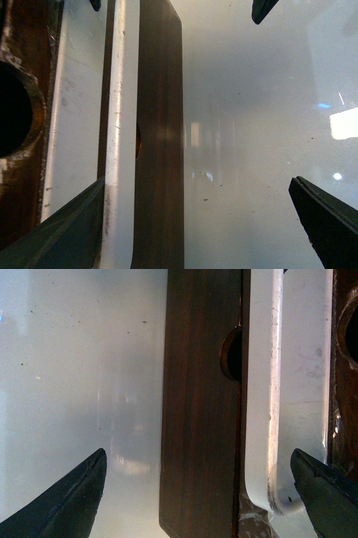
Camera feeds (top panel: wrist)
Does the handle at <120, 112> appear deeper in the image than the point at <188, 259>?
A) No
B) Yes

A)

I want to know how far the point at <246, 206> is from the camera.
A) 46.7 centimeters
B) 23.3 centimeters

B)

Quick check: how far is the handle at <120, 112> from the point at <246, 206>?
A) 18.5 centimeters
B) 28.7 centimeters
C) 11.9 centimeters

A)

I'd like the distance from the camera to the point at <332, 145>.
A) 39.7 centimeters
B) 21.0 centimeters

B)

please estimate depth for the point at <208, 51>
A) 13.1 centimeters
B) 61.1 centimeters
C) 28.3 centimeters

C)

how about the point at <58, 183>, is it farther than 5 centimeters from the camera
A) No
B) Yes

B)

Estimate the distance from the camera to the point at <103, 178>.
A) 9.5 centimeters
B) 5.7 centimeters

A)

